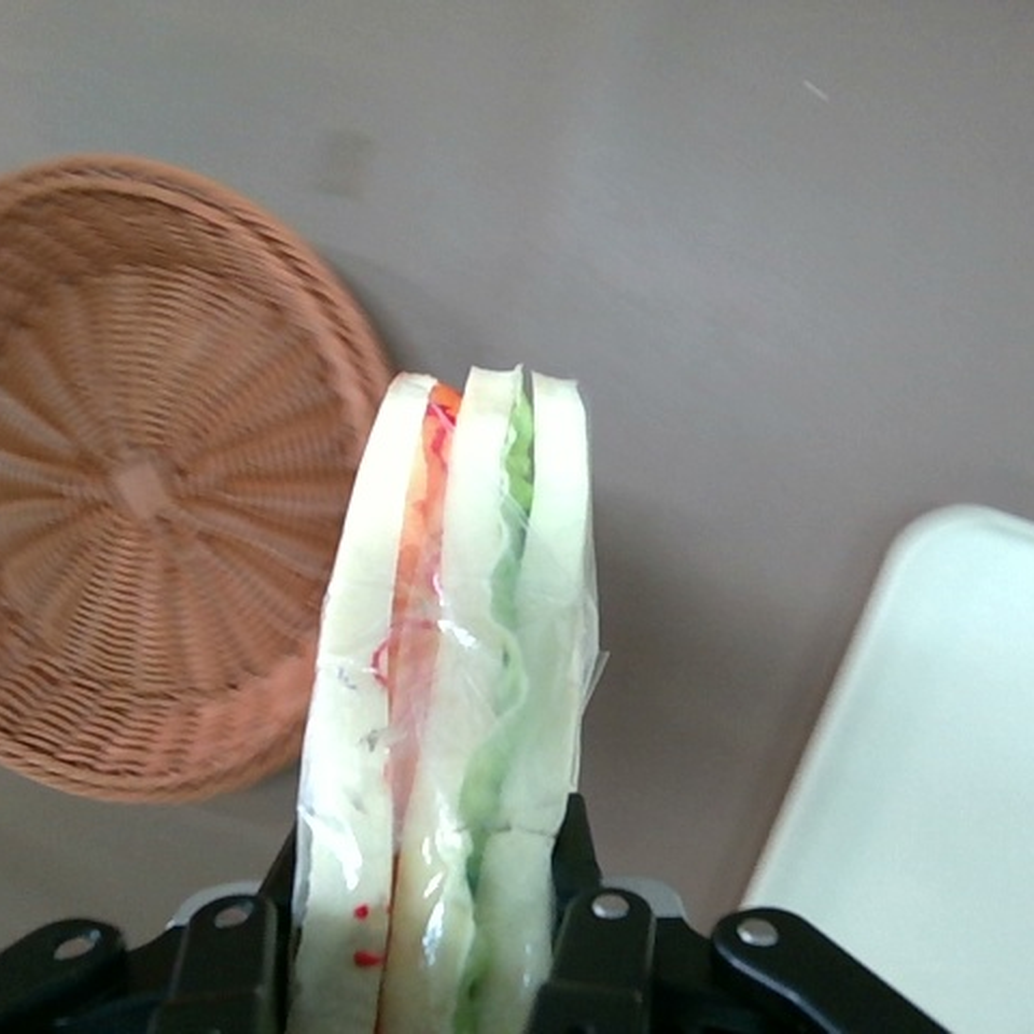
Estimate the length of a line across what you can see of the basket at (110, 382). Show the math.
True size ≈ 28.9 cm
Opposite edges: (18, 770), (163, 167)
Size in the image = √((163 − 18)² + (770 − 167)²) = 620 px
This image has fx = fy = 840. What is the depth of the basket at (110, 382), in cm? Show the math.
Distance = focal length × true size / size in the image = 840 × 28.9 / 620 = 39.2 cm
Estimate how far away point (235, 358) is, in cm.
40.1
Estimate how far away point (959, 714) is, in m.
0.373
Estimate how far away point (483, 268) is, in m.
0.392
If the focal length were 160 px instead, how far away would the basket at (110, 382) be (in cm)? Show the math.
Distance = focal length × true size / size in the image = 160 × 28.9 / 620 = 7.5 cm
